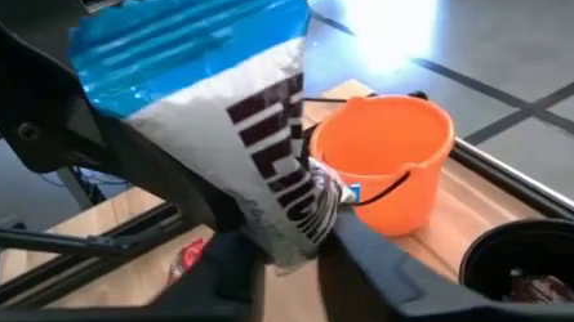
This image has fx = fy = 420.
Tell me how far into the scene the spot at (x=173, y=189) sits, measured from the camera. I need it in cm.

7.6

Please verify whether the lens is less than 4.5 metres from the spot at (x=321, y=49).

Yep.

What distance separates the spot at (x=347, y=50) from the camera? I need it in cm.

298.5

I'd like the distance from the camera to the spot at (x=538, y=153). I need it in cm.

174.9

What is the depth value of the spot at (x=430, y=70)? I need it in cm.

248.4

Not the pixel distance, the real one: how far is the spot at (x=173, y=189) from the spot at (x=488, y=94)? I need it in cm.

234.5

